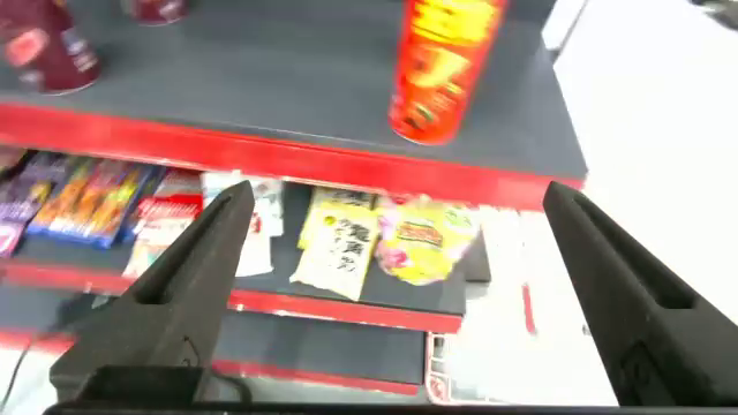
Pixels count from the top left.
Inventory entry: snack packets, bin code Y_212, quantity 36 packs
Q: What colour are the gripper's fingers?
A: Dark grey or black
Q: Which sits further from the lens, point (541, 68) or point (714, 383)?
A: point (541, 68)
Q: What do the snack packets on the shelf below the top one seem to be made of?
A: Thin, flexible plastic or foil
Q: Between point (99, 19) and point (397, 205), which is nearer the lens?
A: point (99, 19)
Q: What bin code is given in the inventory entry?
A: Y_212
Q: Can you tell me which is farther away, point (663, 80) or the red can at (444, 63)?
A: point (663, 80)
Q: What's the distance to point (118, 266) from the camera position? Roughly is fine.
A: 70 centimetres
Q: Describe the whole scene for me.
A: A gripper's two dark fingers reach toward a set of store-style shelves. The top shelf holds a few upright containers, and the shelf below it has a row of colourful packets. The area to the right of the shelves is very bright and washed out.
